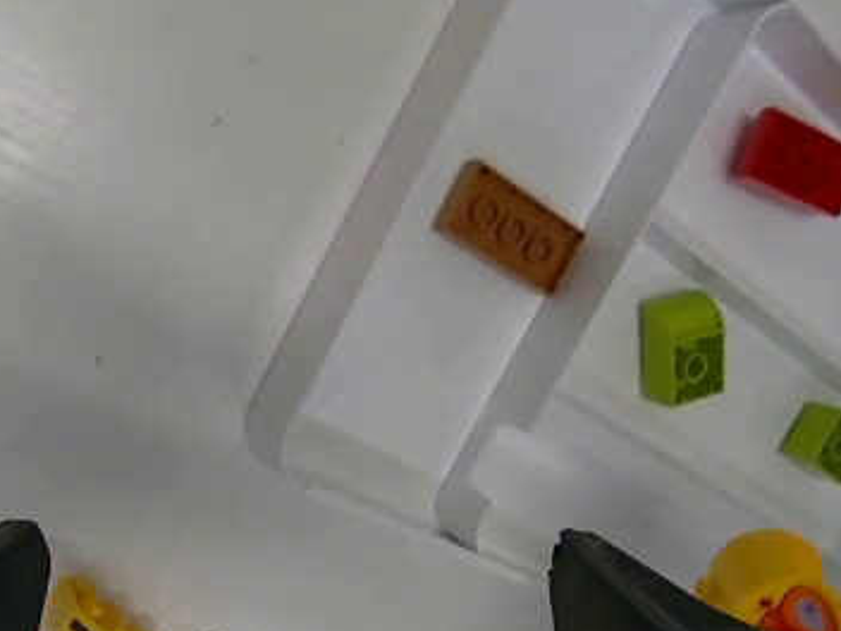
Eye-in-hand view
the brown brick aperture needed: 3.2 cm
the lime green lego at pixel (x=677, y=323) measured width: 4.0 cm
